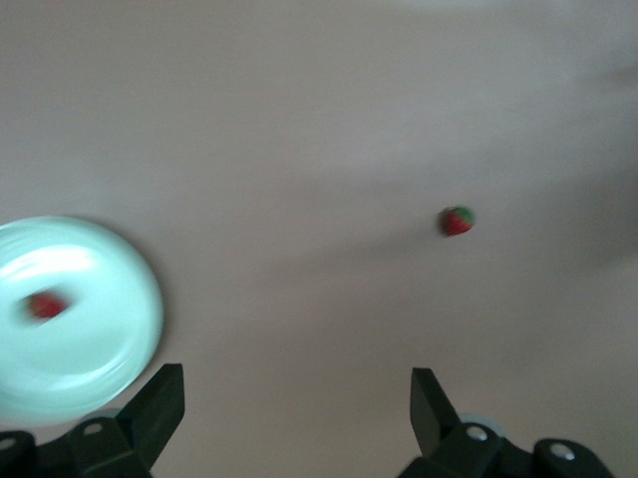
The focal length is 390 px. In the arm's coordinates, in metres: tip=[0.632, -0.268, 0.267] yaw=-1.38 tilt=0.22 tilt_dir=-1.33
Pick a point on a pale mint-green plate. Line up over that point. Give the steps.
Pale mint-green plate: at (65, 363)
Spot straight below the gripper: (260, 281)
Error right in the picture ≈ -0.202 m
Error up in the picture ≈ -0.073 m
Picture right, in the arm's axes = (cos(yaw), sin(yaw)) = (cos(-1.38), sin(-1.38)) = (0.190, -0.982)
Picture up, in the arm's axes = (-sin(yaw), cos(yaw)) = (0.982, 0.190)
Move = error right × picture right + error up × picture up = -0.202 × (0.190, -0.982) + (-0.073) × (0.982, 0.190) = (-0.110, 0.184) m
Target = tip + move = (0.632, -0.268) + (-0.110, 0.184) = (0.522, -0.084) m
Distance to move = √((-0.110)² + 0.184²) = 0.214 m
Lined up before moving (within 0.02 m)? 0.214 ≥ 0.02, so no
